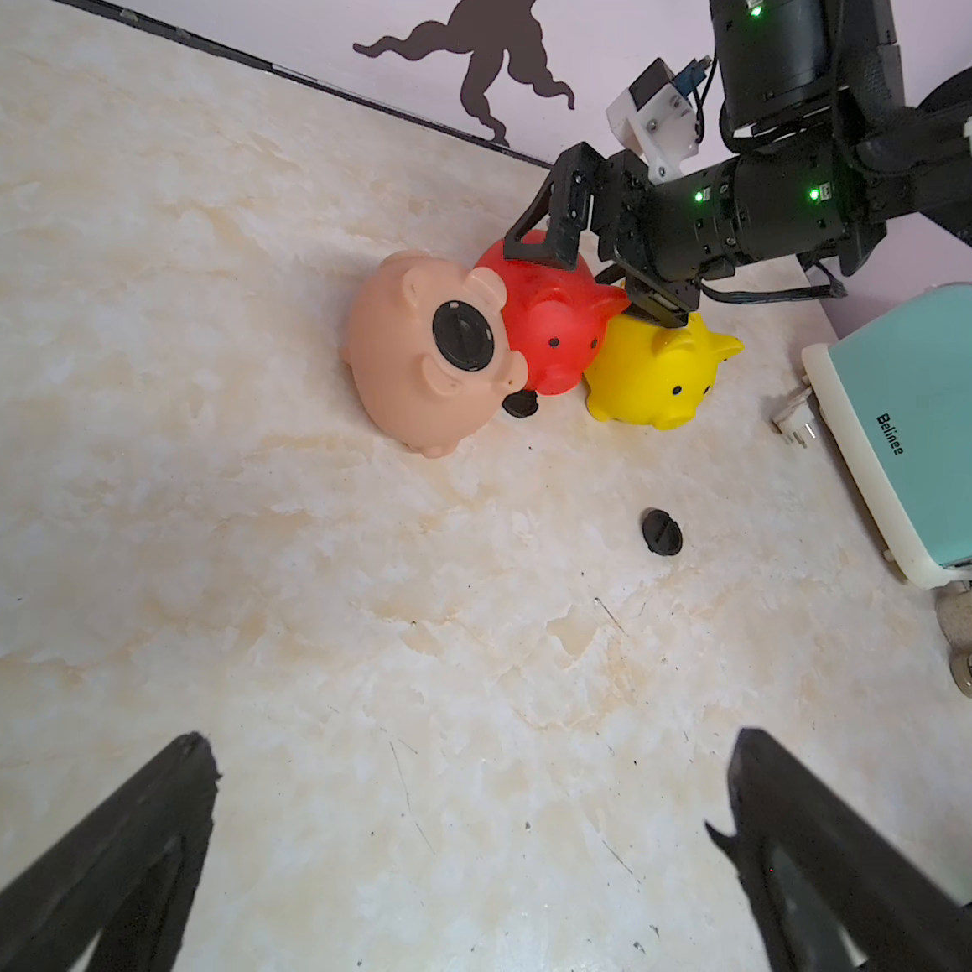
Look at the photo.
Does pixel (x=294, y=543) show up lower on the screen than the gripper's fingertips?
No.
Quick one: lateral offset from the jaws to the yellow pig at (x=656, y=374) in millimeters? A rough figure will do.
About 148 mm to the right.
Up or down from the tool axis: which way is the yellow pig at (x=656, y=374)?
Move the gripper down.
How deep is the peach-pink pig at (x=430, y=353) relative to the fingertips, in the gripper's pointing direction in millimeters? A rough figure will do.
Still 250 mm.
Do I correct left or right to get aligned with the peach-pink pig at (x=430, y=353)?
Left!
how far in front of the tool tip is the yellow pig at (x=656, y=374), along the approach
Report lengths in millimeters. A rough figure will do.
Something like 352 mm.
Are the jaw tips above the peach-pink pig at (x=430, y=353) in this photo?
No.
